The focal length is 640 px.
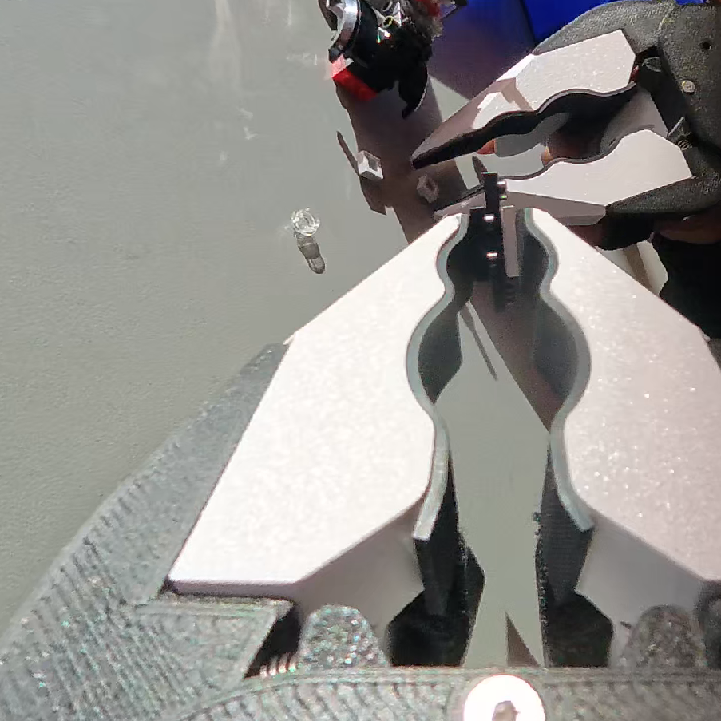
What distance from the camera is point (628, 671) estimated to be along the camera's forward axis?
0.05m

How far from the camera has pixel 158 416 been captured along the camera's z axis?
14.0 cm

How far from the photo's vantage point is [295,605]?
2.73 inches

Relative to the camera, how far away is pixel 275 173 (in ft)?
0.61

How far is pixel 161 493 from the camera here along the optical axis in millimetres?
82

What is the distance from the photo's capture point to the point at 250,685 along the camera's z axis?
0.194 ft

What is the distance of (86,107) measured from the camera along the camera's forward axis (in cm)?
15.0

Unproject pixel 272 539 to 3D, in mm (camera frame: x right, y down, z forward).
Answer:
(-8, 18, 75)

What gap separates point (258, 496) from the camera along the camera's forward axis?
7.9 cm

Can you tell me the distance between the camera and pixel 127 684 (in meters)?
0.07

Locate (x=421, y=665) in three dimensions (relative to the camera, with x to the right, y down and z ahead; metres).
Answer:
(0.017, 0.072, 0.164)

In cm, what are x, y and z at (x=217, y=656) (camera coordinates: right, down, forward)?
(-1.1, 2.6, 6.6)
